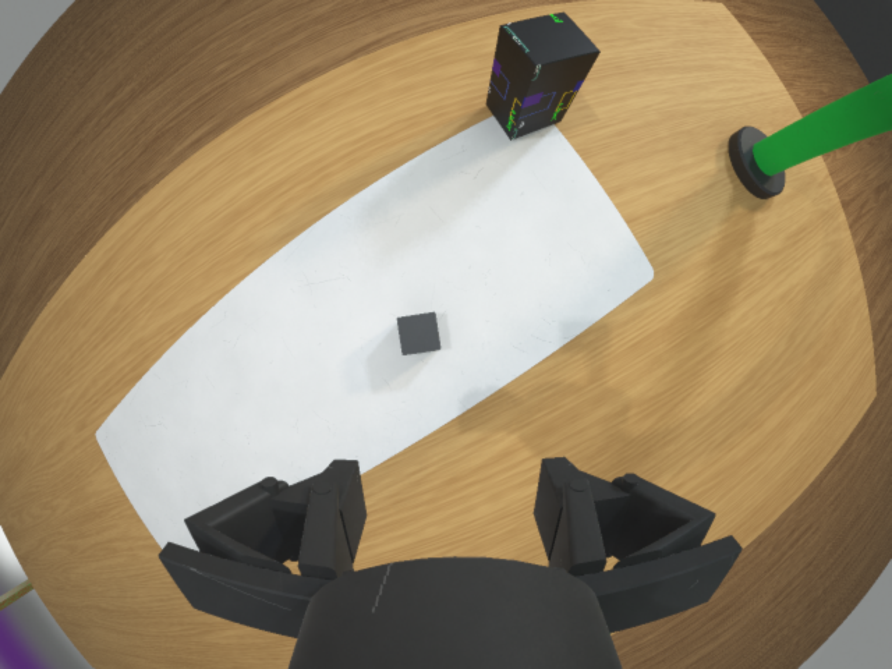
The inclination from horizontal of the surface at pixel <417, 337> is 0°.
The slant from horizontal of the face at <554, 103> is 90°.
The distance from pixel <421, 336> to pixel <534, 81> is 20.2 centimeters.
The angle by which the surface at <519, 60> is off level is 89°.
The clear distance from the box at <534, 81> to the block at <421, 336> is 17.0 centimeters.
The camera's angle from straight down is 2°.
